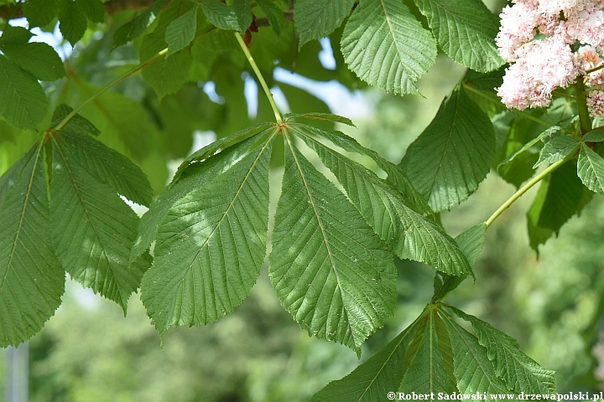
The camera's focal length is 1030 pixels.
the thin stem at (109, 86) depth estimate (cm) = 82.8
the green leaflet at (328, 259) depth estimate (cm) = 65.3
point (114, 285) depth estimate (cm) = 73.7
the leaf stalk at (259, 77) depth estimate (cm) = 76.9
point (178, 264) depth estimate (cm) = 65.8
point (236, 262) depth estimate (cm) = 66.0
